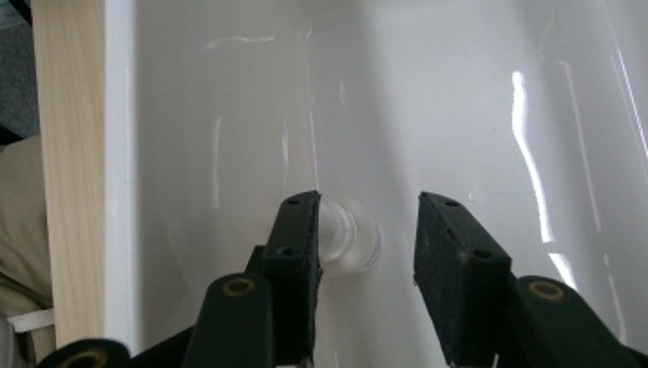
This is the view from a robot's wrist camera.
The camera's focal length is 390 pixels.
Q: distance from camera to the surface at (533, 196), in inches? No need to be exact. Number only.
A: 7
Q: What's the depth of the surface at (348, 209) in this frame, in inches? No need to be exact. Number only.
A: 7
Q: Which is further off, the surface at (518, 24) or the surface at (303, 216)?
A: surface at (518, 24)
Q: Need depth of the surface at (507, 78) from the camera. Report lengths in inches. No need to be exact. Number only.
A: 7
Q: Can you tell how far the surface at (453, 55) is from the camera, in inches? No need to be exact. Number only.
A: 8
